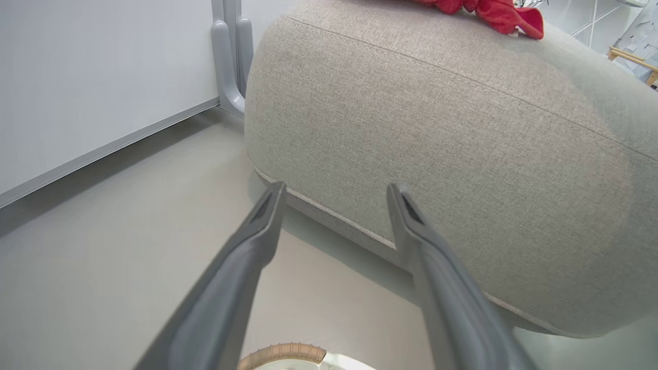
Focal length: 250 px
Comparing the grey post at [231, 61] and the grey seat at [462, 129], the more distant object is the grey post.
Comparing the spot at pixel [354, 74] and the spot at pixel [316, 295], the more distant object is the spot at pixel [316, 295].
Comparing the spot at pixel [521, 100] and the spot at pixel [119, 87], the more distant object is the spot at pixel [119, 87].
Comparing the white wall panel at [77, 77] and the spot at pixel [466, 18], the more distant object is the white wall panel at [77, 77].
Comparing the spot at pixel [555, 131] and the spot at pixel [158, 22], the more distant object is the spot at pixel [158, 22].
